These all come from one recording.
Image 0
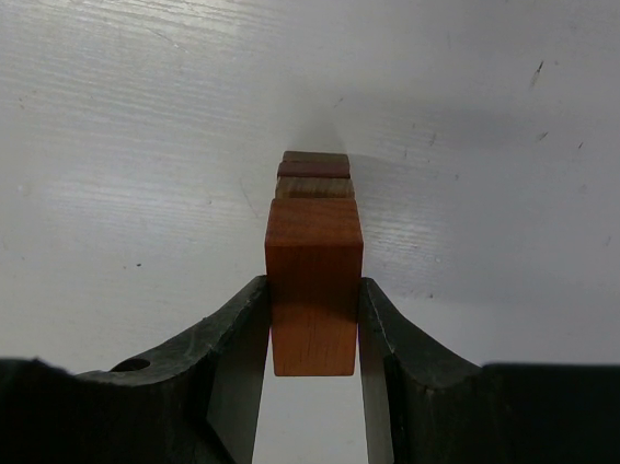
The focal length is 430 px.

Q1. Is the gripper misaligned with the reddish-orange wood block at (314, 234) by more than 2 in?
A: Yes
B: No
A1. B

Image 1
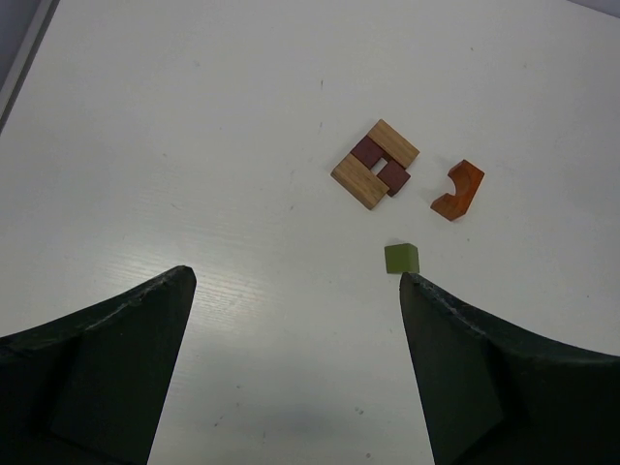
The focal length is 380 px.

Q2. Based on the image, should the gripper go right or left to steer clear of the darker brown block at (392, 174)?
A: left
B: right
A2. A

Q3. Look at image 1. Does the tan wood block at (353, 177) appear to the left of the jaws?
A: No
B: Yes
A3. A

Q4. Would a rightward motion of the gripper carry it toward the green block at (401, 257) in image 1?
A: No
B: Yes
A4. B

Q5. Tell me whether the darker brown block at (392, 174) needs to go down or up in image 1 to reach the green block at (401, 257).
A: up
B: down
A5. B

